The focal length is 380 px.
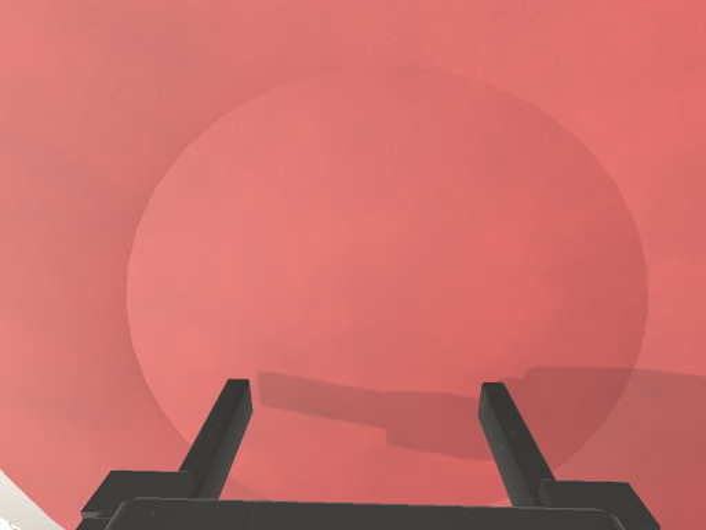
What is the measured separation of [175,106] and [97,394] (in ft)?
0.294

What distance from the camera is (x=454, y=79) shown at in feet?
0.277

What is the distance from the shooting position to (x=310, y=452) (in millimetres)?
126

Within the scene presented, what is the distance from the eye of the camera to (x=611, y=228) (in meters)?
0.094

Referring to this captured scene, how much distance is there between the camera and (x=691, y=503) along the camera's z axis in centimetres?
11.5

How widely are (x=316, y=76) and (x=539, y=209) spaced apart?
0.062m

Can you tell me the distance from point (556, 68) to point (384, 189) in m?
0.044

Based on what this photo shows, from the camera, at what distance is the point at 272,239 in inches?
3.94

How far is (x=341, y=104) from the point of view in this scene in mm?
87

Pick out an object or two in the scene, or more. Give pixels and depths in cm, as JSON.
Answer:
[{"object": "plate", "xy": [353, 243], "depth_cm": 9.9}]

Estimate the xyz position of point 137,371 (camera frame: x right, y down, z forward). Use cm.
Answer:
(-6.7, 3.3, 11.8)

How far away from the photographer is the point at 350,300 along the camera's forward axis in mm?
105

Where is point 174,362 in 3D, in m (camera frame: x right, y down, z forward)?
(-0.054, 0.030, 0.116)

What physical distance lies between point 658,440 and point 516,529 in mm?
93

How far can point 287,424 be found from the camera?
0.402 feet
